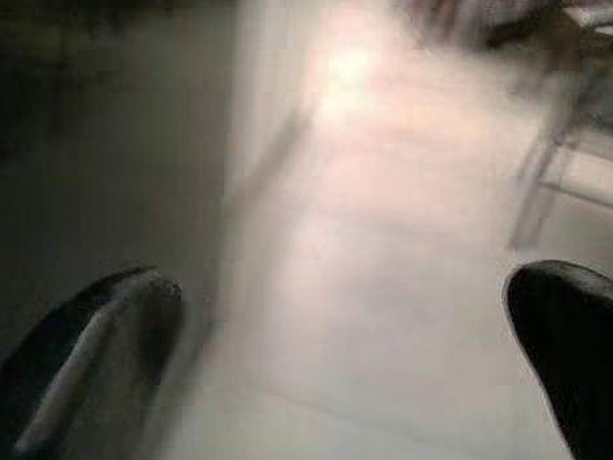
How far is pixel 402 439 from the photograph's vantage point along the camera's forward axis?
894mm

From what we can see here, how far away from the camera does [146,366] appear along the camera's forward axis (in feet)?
0.289

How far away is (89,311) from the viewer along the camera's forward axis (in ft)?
0.256

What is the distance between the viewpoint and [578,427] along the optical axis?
0.261ft

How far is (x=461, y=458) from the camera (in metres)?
0.888

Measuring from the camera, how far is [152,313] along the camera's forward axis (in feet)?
0.292

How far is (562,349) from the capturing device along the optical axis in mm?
84

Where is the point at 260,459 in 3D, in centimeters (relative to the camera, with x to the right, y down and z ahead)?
(-7.3, 36.2, 83.0)

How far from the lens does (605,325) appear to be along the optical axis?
0.073m

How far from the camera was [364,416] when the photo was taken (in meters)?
0.914

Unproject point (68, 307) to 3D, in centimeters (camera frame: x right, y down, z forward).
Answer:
(-3.5, 1.1, 7.9)
